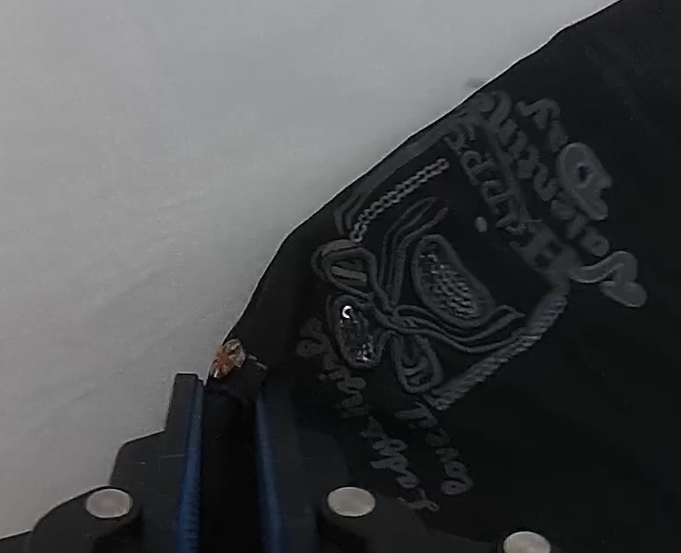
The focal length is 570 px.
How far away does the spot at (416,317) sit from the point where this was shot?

The spot at (416,317) lies at roughly 13.9 centimeters from the camera.

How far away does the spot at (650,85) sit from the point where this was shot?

The spot at (650,85) lies at roughly 16.7 centimeters from the camera.

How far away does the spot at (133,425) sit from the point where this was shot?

The spot at (133,425) lies at roughly 12.1 centimeters from the camera.

